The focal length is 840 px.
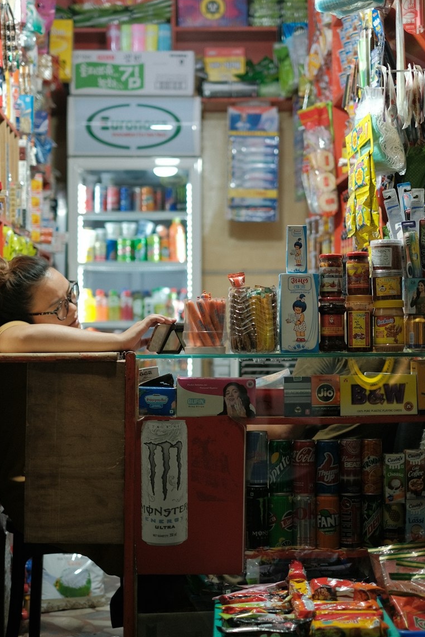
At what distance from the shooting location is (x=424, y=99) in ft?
9.94

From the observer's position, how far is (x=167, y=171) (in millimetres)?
5996

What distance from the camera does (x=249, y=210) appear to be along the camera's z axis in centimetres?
611

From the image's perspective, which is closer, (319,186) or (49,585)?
(49,585)

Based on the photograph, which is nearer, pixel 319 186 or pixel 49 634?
pixel 49 634

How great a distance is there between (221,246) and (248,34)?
1.61 m

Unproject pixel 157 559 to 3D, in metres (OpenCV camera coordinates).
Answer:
(-0.17, 0.74, 2.64)

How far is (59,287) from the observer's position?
321cm

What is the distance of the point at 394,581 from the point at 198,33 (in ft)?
15.9

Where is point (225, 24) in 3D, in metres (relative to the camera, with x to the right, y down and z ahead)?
(0.09, -2.16, 6.12)

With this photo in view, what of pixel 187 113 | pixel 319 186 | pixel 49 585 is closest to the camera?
pixel 49 585

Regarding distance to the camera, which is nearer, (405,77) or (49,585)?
(405,77)

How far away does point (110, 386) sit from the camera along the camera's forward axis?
8.56 ft

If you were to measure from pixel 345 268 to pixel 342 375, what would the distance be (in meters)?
0.35

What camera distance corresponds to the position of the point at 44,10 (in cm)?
530

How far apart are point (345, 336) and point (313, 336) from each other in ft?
0.37

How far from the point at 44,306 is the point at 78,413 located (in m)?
0.68

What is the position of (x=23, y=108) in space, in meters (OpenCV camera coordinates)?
(-0.92, -1.02, 4.11)

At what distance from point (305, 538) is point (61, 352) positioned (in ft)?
3.22

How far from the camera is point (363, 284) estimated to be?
2701mm

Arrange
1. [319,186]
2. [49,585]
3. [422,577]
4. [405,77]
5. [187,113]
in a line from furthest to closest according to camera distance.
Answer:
[187,113] > [319,186] > [49,585] > [405,77] > [422,577]

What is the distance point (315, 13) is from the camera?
203 inches

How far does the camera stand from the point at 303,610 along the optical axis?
84.6 inches
